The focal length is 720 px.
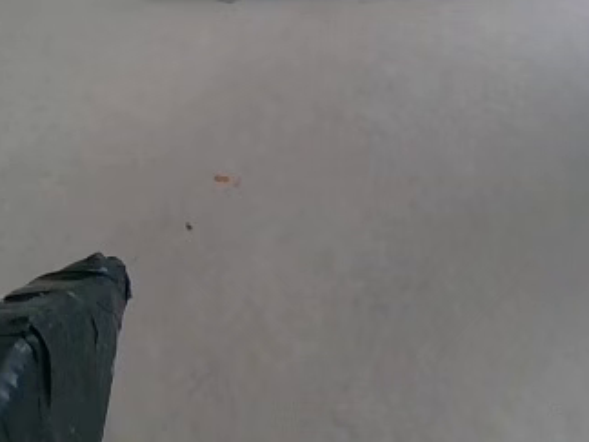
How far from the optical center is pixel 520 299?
0.18 meters

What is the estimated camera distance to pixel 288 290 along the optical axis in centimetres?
18.2

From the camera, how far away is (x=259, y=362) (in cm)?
16.8

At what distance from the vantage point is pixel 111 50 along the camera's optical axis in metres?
0.24

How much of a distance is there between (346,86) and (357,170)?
0.04 meters

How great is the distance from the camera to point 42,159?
0.20m

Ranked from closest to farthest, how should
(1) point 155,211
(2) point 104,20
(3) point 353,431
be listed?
(3) point 353,431
(1) point 155,211
(2) point 104,20

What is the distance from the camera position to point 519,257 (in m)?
0.19

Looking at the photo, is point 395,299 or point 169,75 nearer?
point 395,299

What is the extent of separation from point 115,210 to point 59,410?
12.4cm

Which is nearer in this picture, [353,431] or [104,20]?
[353,431]

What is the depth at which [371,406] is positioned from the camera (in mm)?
164

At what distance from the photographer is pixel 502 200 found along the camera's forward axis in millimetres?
205

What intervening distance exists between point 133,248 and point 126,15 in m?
0.10

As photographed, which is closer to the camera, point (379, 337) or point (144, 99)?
point (379, 337)

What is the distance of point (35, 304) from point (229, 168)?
0.13m

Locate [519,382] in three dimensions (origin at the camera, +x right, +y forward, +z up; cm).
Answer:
(5.3, 17.0, -3.8)

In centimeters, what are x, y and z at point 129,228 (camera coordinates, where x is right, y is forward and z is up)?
(-4.4, 19.1, -0.2)

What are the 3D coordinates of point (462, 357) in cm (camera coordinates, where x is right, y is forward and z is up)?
(4.1, 17.3, -3.3)

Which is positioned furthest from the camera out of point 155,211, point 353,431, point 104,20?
point 104,20

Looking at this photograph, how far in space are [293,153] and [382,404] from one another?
82 millimetres

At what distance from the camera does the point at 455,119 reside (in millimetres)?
226

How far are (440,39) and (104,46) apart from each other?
11.6 cm
